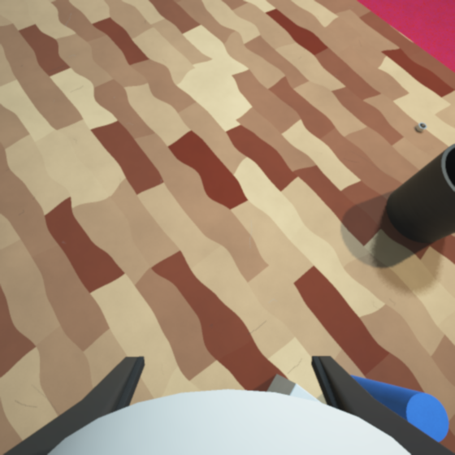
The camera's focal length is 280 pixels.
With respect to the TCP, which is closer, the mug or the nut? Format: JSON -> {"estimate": "mug"}
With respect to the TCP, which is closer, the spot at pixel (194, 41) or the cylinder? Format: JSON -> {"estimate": "cylinder"}
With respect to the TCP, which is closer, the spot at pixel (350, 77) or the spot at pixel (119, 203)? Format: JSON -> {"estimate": "spot at pixel (119, 203)"}
